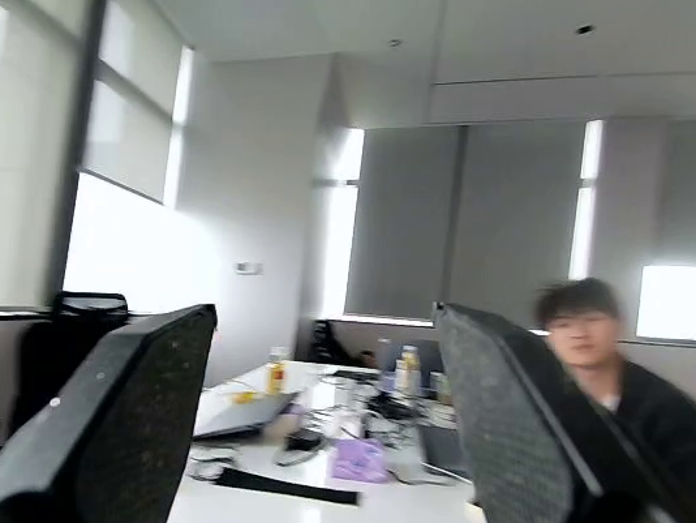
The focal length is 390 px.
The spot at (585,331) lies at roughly 92 cm from the camera.
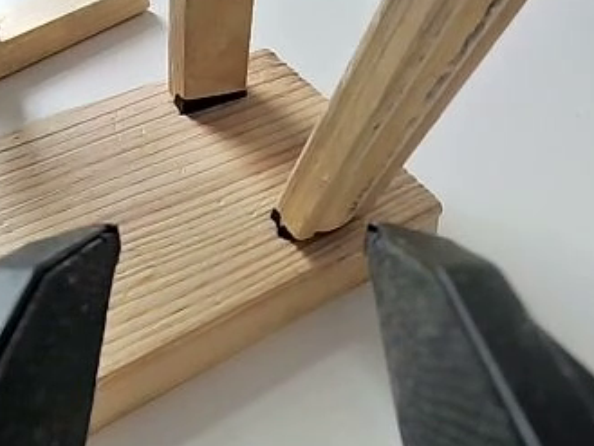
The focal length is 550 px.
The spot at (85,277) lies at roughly 8 cm from the camera.
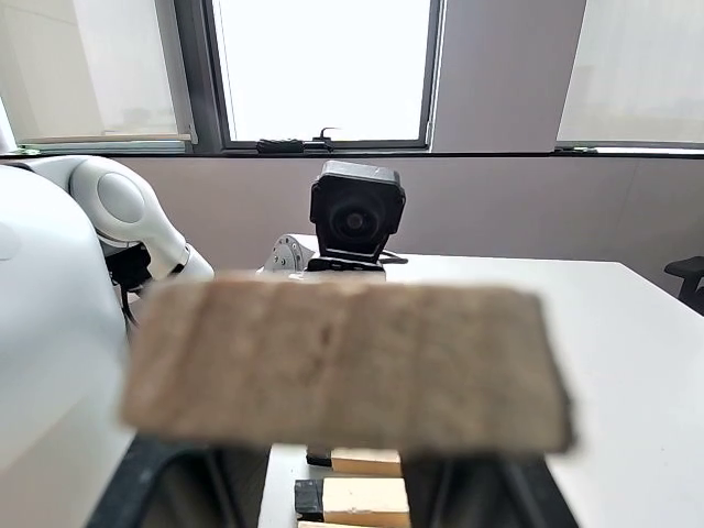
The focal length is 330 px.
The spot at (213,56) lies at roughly 120 cm from the camera.
